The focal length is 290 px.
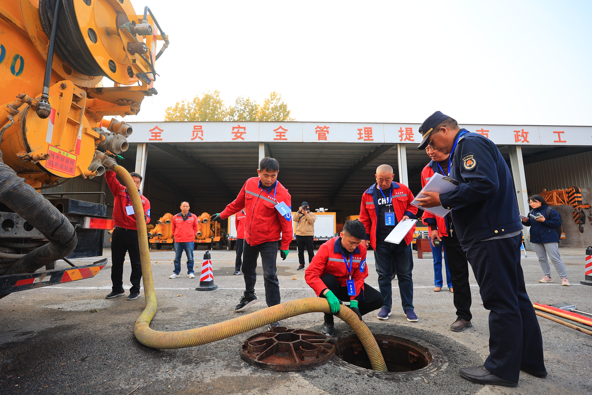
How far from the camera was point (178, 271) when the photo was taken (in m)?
6.19

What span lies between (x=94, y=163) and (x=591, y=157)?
77.6 ft

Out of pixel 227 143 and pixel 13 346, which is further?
pixel 227 143

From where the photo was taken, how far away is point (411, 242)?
311cm

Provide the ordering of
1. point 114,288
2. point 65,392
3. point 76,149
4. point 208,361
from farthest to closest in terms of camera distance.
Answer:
point 114,288
point 76,149
point 208,361
point 65,392

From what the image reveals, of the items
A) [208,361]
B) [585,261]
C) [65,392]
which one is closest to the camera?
[65,392]

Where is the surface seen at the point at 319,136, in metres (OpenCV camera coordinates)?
(1.08, -2.80, 13.42)

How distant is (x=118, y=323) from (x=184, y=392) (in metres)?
1.66

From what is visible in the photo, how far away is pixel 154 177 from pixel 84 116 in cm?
2128

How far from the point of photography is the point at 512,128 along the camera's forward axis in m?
13.7

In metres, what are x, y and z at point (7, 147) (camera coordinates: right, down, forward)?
(-2.09, -0.36, 2.13)

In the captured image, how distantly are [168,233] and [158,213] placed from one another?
30.4 ft

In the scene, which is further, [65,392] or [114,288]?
[114,288]

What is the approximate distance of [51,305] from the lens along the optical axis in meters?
3.69

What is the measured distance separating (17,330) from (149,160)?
708 inches

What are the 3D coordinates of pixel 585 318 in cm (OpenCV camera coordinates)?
(284, 119, 288)

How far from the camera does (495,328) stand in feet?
6.08

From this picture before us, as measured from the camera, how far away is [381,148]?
15.9m

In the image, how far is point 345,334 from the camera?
104 inches

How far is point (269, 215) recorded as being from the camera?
318 cm

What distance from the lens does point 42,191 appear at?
3.05 meters

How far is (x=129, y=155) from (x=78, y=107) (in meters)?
18.4

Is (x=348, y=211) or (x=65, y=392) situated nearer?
(x=65, y=392)
